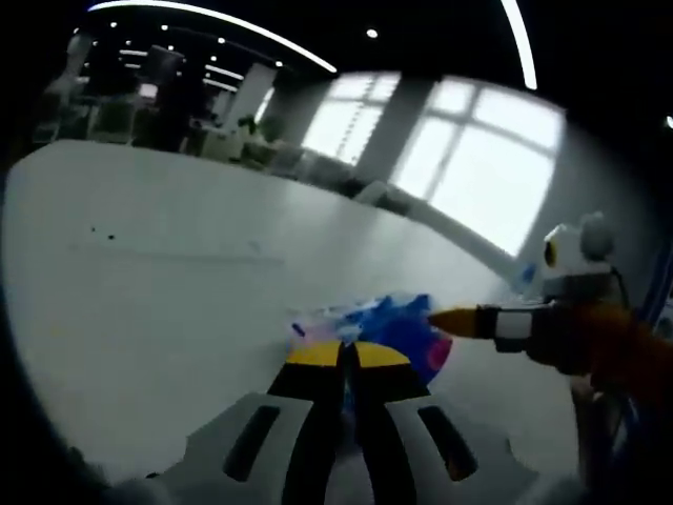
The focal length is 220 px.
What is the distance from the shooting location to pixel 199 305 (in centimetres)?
15.5

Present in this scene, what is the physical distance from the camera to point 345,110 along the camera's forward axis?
326.4cm

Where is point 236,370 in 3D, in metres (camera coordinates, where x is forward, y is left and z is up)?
(0.123, 0.075, -0.085)

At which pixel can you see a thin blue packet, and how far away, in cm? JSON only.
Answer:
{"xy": [394, 328], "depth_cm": 15.6}

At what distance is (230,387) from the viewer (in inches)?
4.29

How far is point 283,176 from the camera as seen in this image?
2.284 m

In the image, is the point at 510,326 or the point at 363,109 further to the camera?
the point at 363,109

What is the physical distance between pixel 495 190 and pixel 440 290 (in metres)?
1.918

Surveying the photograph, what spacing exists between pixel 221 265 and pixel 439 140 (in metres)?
2.635

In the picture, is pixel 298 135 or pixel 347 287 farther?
pixel 298 135

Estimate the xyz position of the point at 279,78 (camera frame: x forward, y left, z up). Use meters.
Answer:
(4.189, 1.645, 4.150)

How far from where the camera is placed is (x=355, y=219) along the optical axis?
2.359 ft

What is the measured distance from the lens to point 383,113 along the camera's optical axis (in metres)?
2.707

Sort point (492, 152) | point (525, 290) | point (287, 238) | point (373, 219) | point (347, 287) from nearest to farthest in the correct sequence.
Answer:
point (347, 287) < point (287, 238) < point (373, 219) < point (525, 290) < point (492, 152)

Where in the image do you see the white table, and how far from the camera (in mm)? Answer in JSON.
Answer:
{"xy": [158, 284], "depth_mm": 144}

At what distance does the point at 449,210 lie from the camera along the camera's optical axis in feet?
6.932

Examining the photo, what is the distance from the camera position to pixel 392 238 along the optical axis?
0.718 metres

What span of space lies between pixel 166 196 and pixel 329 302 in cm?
32.3

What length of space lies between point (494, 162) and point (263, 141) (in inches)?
113.39
